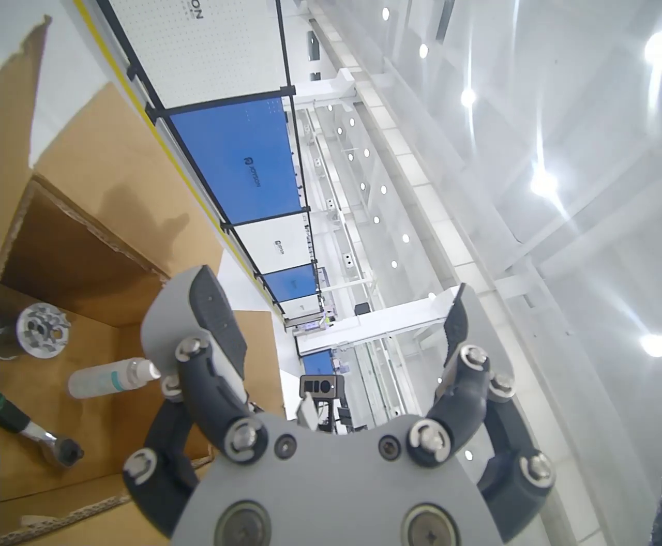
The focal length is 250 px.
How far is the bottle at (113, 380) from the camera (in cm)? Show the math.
Physical span ≈ 3.8 cm
Endpoints: (110, 363), (116, 393)
Apparent span = sqrt((116 - 110)^2 + (393 - 363)^2) = 31 px
Depth = focal length * physical span / apparent span = 250 * 3.8 / 31 = 30.6 cm
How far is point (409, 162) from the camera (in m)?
5.780
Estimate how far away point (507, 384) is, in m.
0.078
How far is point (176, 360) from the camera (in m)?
0.077
